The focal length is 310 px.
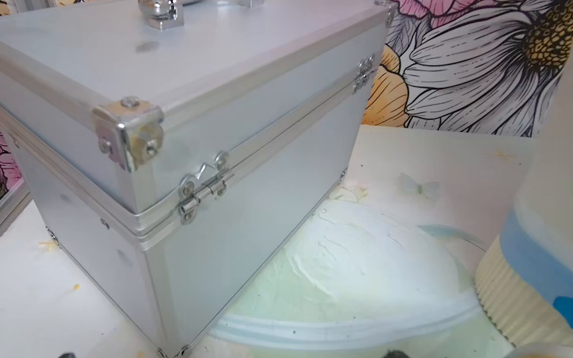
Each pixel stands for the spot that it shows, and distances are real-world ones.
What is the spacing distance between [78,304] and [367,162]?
0.330m

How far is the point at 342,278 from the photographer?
260mm

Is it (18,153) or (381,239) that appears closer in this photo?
(18,153)

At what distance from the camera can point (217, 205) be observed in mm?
149

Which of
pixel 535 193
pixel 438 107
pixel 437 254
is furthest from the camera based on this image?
pixel 438 107

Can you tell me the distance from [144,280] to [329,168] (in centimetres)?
19.5

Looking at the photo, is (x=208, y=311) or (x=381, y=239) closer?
(x=208, y=311)

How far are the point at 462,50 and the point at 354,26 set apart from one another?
281 mm

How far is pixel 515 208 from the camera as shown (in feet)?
0.769

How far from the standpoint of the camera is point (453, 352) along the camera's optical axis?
0.748 feet

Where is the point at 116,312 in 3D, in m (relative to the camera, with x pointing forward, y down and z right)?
(0.203, 0.091, -0.124)

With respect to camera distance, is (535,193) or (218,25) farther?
(535,193)

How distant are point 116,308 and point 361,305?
184 mm

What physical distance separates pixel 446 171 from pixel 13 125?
41.6cm

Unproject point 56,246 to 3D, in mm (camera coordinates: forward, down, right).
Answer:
(236, 55, -199)

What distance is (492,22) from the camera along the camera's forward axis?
16.27 inches

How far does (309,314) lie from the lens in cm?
23.0

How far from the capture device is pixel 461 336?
0.238 metres

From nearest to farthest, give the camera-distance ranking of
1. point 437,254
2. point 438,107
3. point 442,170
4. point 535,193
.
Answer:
point 535,193
point 437,254
point 442,170
point 438,107

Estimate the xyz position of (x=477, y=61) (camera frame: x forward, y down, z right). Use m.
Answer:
(0.439, -0.134, 0.229)

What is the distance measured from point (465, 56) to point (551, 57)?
0.313 ft

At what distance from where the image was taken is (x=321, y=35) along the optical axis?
0.185m

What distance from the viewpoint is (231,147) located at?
0.140 metres
